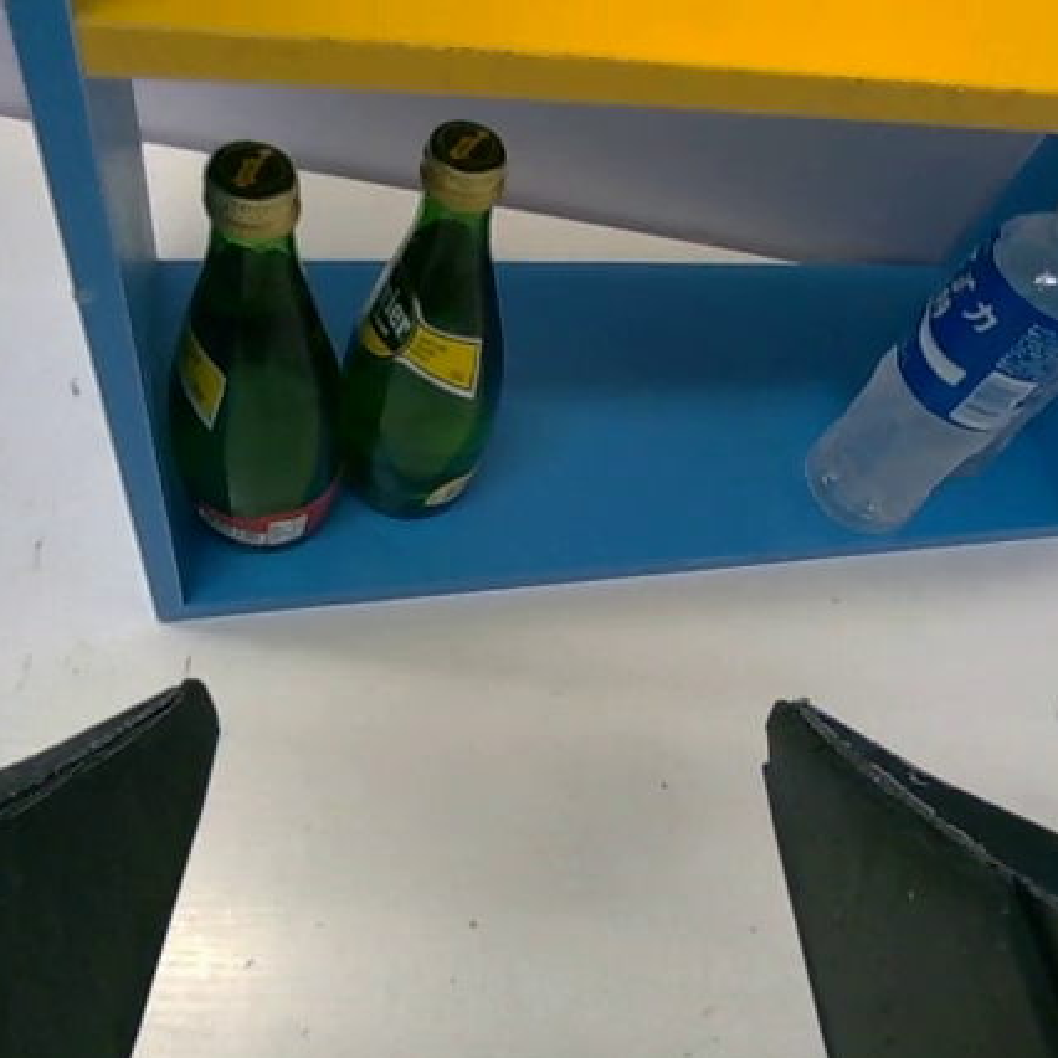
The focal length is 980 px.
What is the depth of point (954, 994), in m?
0.085
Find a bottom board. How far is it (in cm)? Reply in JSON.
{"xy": [669, 391], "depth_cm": 54.1}
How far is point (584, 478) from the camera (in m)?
0.501
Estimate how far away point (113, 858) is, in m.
0.115
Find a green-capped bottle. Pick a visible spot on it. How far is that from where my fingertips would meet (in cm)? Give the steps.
Where the fingertips would meet: pixel (486, 718), depth ~ 14.9 cm
Green-capped bottle: pixel (257, 378), depth ~ 34.3 cm
Forward = object depth - fingertip depth = 34.3 - 14.9 = 19.4 cm
Right of the fingertips ~ -8.9 cm
Down from the fingertips ~ -9.7 cm
Total distance = sqrt(forward**2 + right**2 + down**2) = sqrt(19.4**2 + (-8.9)**2 + (-9.7)**2) = 23.4 cm
